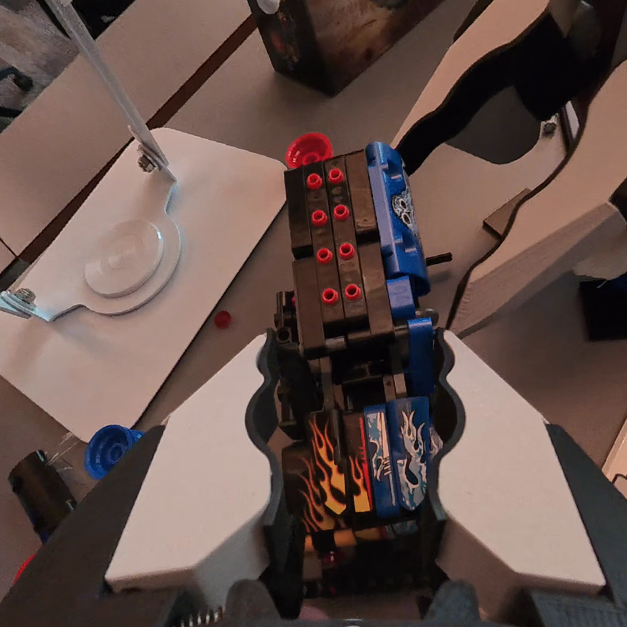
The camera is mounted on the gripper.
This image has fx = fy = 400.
What's the camera's distance to the point at [286, 589]?
[A] 0.103 m
[B] 0.160 m
Answer: [B]
Looking at this photo, what's the depth of the flame-stickered hood at [359, 462]?
[A] 0.079 m
[B] 0.130 m
Answer: [B]
what's the real distance the point at [274, 259] to the flame-stickered hood at [359, 462]
[A] 0.077 m
[B] 0.170 m
[C] 0.016 m
[D] 0.035 m
Answer: [B]
When you look at this picture and think about how far things are from the camera, which would you say is nearer, the point at [189, 611] or the point at [2, 442]?
[A] the point at [189, 611]
[B] the point at [2, 442]
Answer: [A]
Which sits further from the lens, the point at [152, 352] or the point at [521, 293]?
[A] the point at [521, 293]
[B] the point at [152, 352]
Answer: [B]
Guess how far the point at [274, 259] is from the lens.
[A] 0.273 m
[B] 0.107 m
[C] 0.435 m
[D] 0.171 m
Answer: [A]
Compute the depth of the point at [539, 451] in camera coordinates.
[A] 0.052 m
[B] 0.075 m
[C] 0.036 m
[D] 0.109 m
Answer: [B]
